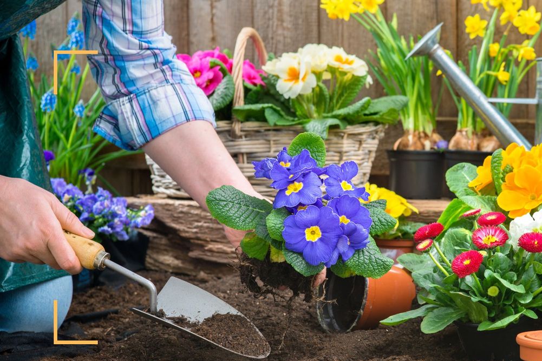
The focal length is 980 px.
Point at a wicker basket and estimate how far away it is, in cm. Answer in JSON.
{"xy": [275, 137], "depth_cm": 144.0}
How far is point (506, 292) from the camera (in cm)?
100.1
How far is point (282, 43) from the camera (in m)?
1.80
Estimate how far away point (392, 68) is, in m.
1.62
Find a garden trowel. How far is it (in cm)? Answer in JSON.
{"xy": [168, 296], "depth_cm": 106.9}
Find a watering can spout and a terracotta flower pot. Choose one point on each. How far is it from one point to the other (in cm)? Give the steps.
Watering can spout: at (467, 89), depth ≈ 141.4 cm
Terracotta flower pot: at (364, 300), depth ≈ 113.0 cm
Gap in the image plane ≈ 31.5 cm
Depth gap = 141.4 - 113.0 = 28.4 cm
Distance = sqrt(gap in the image plane^2 + depth gap^2) = sqrt(31.5^2 + 28.4^2) = 42.4 cm
